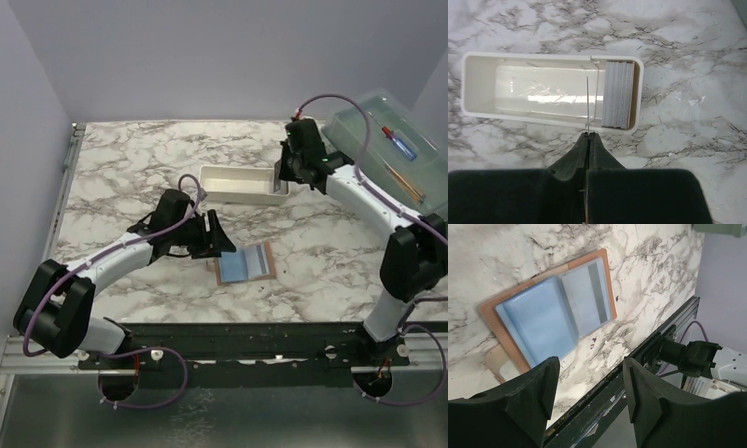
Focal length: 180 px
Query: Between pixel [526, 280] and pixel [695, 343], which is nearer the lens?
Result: pixel [526, 280]
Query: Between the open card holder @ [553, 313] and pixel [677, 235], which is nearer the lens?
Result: open card holder @ [553, 313]
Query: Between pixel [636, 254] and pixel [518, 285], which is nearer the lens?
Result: pixel [518, 285]
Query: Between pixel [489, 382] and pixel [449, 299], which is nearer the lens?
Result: pixel [449, 299]
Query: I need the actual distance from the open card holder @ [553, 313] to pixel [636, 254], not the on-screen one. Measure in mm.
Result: 196
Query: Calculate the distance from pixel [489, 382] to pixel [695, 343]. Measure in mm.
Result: 447
